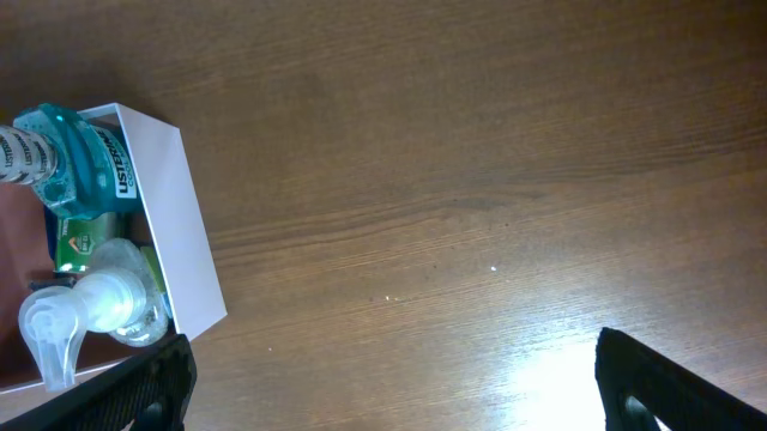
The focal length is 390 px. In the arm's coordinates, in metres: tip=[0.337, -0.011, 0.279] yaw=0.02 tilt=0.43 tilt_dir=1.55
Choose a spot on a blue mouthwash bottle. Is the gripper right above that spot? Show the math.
Blue mouthwash bottle: pixel (65, 157)
Going straight down, the gripper lands at: (375, 251)
Gap right in the picture ≈ -0.199 m
Gap up in the picture ≈ 0.070 m
Picture right, in the arm's axes = (cos(yaw), sin(yaw)) = (cos(0.02), sin(0.02)) = (1.000, 0.020)
Picture up, in the arm's axes = (-sin(yaw), cos(yaw)) = (-0.020, 1.000)
Move = gap right · picture right + gap up · picture up = -0.199 · (1.000, 0.020) + 0.070 · (-0.020, 1.000) = (-0.200, 0.066) m
Goal = tip + move = (0.337, -0.011) + (-0.200, 0.066) = (0.137, 0.055) m
Distance to move = √((-0.200)² + 0.066²) = 0.211 m
Lined up (within 0.02 m)? 0.211 ≥ 0.02, so no
